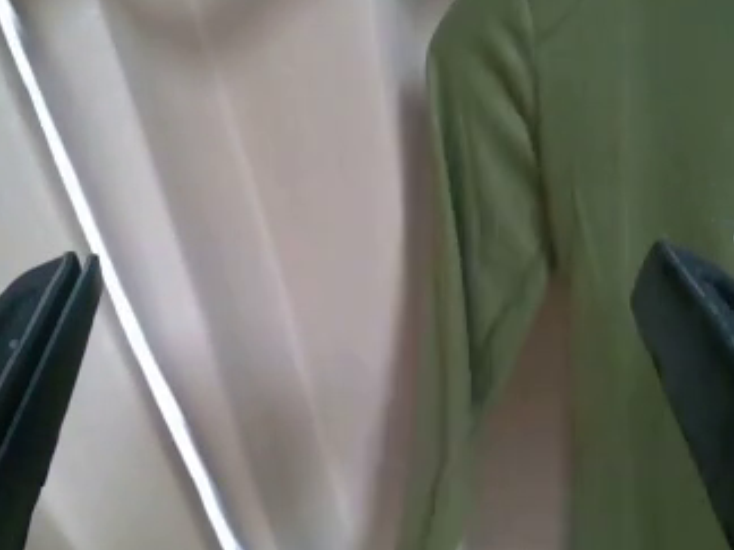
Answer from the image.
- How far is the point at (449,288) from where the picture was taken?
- 389 mm
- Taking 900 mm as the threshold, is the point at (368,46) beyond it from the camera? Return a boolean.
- false
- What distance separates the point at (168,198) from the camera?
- 380 mm
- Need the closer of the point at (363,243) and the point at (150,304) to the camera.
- the point at (150,304)
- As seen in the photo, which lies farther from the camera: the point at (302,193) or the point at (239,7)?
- the point at (302,193)
